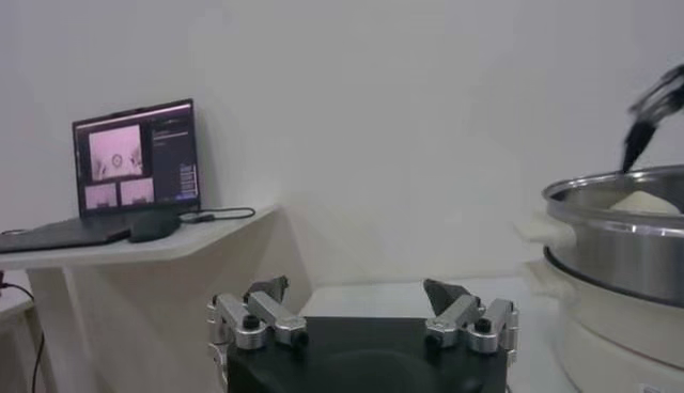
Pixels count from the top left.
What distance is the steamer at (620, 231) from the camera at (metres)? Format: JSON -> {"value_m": 0.30}
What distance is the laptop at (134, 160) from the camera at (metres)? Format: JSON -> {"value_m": 0.84}
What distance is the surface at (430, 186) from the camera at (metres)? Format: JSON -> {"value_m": 0.72}
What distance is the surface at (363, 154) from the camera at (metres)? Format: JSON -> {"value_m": 0.74}
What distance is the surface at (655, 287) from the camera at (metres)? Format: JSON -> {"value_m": 0.29}
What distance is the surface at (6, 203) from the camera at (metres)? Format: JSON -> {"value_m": 1.01}
